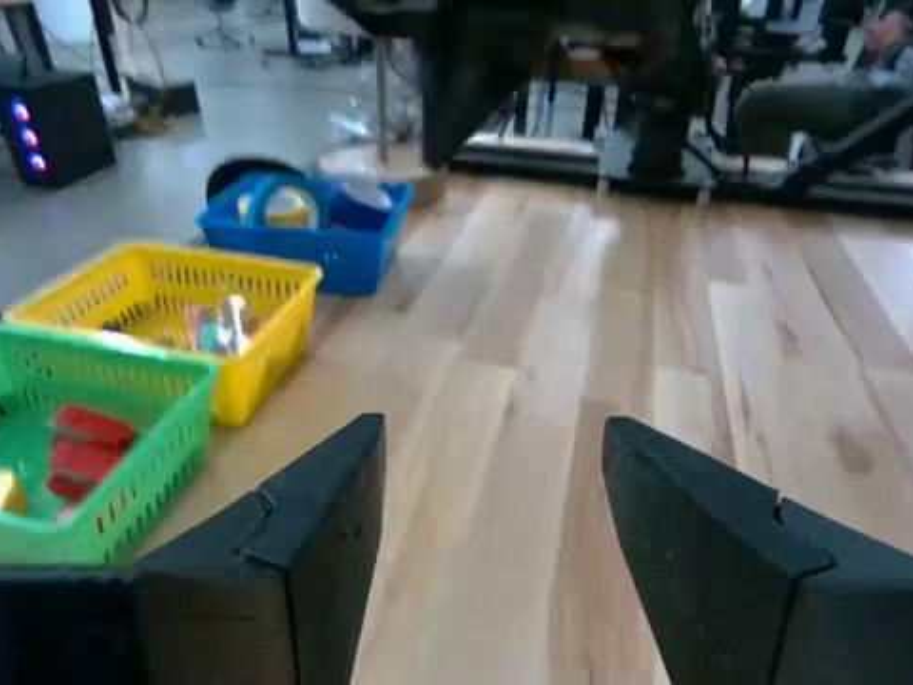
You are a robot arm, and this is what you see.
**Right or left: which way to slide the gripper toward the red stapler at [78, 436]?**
Left.

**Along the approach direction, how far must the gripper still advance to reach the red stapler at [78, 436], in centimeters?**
Looks like 18.5 cm.

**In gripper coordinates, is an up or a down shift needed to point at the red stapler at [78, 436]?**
It's down.

